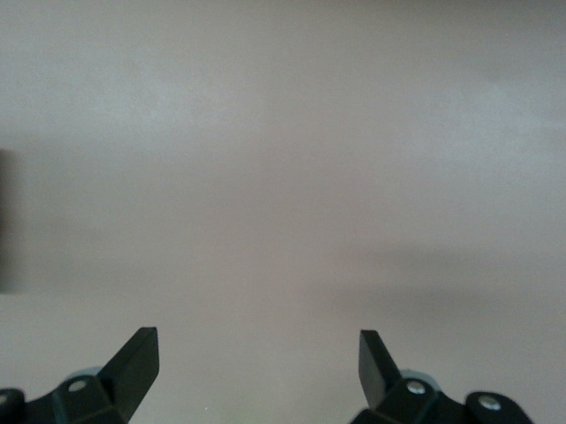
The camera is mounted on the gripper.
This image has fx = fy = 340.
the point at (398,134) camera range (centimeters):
55.4
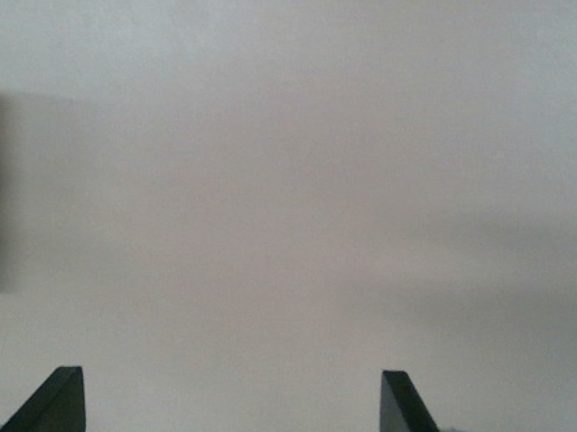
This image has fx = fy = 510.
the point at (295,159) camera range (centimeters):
56.3
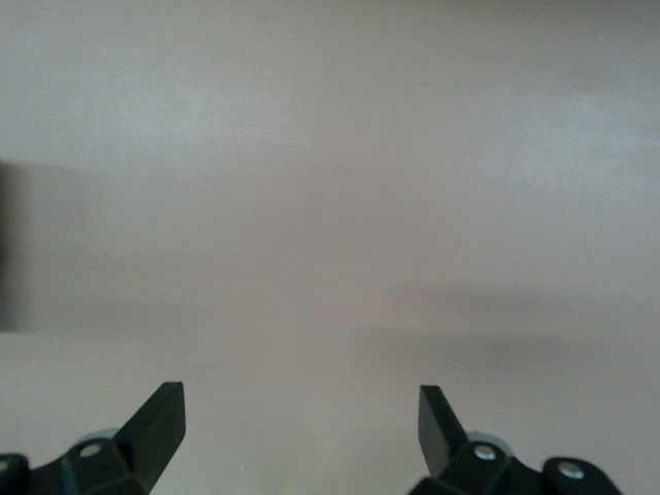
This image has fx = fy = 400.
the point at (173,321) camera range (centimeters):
59.6
